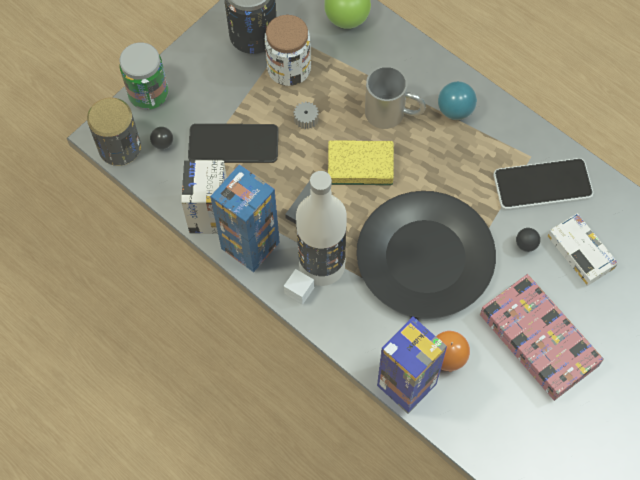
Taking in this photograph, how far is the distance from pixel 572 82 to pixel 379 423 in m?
0.96

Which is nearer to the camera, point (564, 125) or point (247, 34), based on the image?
point (247, 34)

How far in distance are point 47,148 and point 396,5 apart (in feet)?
3.01

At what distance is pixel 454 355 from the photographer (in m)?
1.80

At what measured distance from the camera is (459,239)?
6.356ft

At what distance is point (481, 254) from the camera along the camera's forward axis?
1.92 m

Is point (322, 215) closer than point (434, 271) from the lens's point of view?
Yes

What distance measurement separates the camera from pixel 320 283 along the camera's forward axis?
190.0 cm

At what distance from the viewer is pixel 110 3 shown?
114.16 inches

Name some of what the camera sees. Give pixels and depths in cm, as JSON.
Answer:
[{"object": "phone", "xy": [543, 184], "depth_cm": 197.4}, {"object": "ball", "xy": [528, 239], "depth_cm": 189.9}]

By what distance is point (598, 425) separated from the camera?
180.9cm

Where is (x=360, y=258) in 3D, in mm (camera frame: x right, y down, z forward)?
(66, 30, 1911)

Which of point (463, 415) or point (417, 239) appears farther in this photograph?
point (417, 239)

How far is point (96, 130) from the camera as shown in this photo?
75.12 inches

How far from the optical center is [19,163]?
2.71m

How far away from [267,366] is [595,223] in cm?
85.0

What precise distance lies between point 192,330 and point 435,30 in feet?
3.14

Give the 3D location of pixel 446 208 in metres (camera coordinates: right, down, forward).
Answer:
(0.211, -0.053, 1.952)
